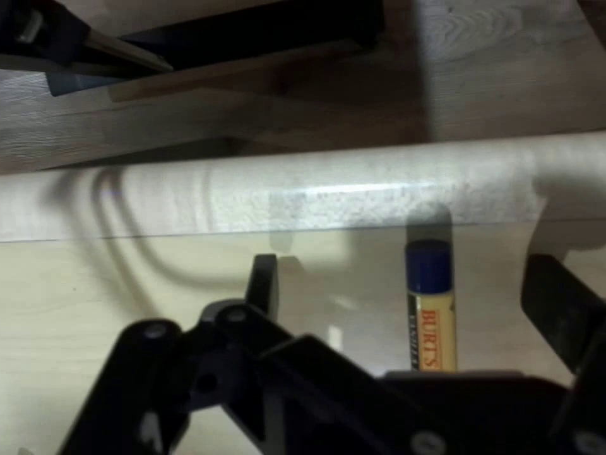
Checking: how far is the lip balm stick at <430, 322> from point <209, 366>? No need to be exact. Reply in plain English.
Just about 8 centimetres.
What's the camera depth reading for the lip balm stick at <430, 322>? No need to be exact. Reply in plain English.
Looks like 16 centimetres.
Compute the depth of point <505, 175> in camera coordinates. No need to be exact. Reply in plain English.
Roughly 16 centimetres from the viewpoint.
